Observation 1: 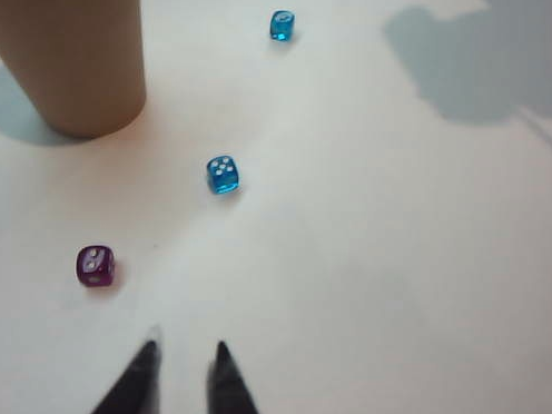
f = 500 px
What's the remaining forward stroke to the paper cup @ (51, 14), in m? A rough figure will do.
0.11
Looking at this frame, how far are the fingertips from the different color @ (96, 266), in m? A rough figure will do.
0.10
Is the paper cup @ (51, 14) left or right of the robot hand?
left
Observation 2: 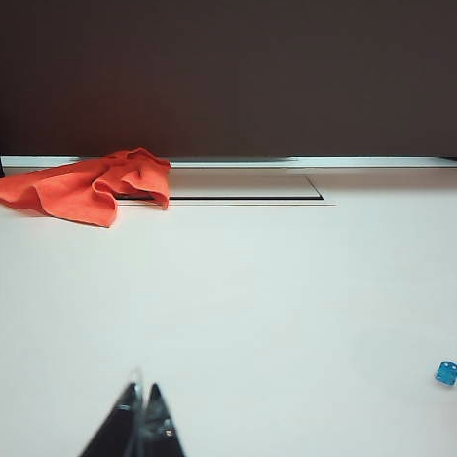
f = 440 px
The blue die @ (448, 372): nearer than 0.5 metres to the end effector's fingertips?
Yes.
